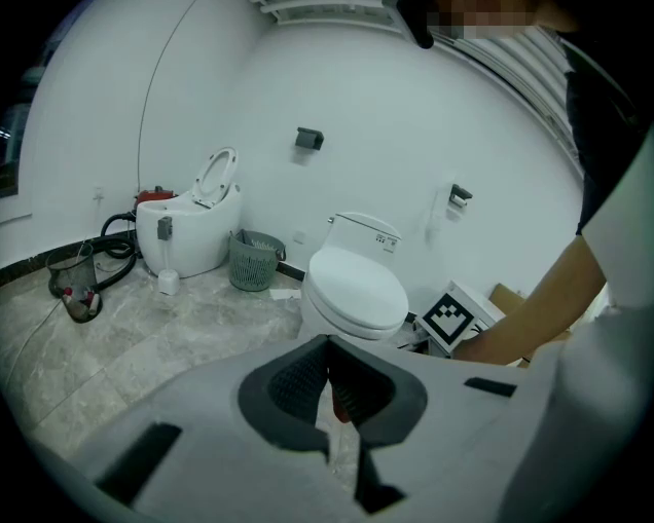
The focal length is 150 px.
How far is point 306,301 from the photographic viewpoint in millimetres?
385

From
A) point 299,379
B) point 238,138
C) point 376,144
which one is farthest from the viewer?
point 238,138

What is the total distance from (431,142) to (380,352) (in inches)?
54.59

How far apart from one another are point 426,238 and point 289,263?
1.091m

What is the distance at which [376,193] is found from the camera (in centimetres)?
101.1

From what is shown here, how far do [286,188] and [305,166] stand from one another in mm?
220

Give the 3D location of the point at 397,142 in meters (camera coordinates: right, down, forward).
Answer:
(0.498, -0.844, 0.878)

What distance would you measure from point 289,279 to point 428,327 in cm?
114.4

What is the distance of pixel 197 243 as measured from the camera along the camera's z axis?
0.720 m

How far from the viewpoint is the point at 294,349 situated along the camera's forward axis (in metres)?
0.084

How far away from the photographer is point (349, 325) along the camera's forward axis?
30.2cm

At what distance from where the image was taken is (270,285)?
1075 mm

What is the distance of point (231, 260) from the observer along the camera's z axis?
0.851 meters

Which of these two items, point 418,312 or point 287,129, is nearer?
point 287,129

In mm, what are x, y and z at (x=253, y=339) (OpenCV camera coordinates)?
(-335, 358, 627)

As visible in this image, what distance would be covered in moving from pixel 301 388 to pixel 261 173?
1383mm

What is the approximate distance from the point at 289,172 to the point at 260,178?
25.3 centimetres

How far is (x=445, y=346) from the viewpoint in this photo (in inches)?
5.83

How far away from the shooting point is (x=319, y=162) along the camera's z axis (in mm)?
1013

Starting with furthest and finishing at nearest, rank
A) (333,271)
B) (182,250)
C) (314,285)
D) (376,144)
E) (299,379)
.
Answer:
(376,144)
(182,250)
(333,271)
(314,285)
(299,379)

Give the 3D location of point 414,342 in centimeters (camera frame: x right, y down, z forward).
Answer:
(11.9, 11.0, 18.0)

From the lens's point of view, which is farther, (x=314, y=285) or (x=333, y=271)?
(x=333, y=271)

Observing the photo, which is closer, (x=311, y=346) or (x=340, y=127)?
(x=311, y=346)
